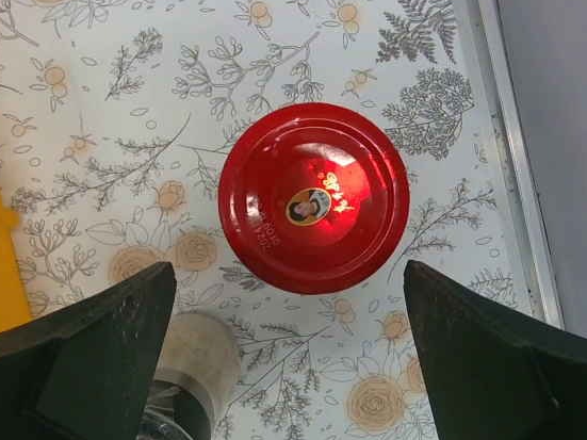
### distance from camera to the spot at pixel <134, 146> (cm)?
27.0 centimetres

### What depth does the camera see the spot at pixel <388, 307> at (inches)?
11.1 inches

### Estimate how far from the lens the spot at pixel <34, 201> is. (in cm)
27.0 centimetres

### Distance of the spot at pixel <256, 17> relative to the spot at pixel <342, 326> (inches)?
8.3 inches

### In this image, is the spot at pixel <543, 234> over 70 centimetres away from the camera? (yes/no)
no

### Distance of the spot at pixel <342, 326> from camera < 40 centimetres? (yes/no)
yes

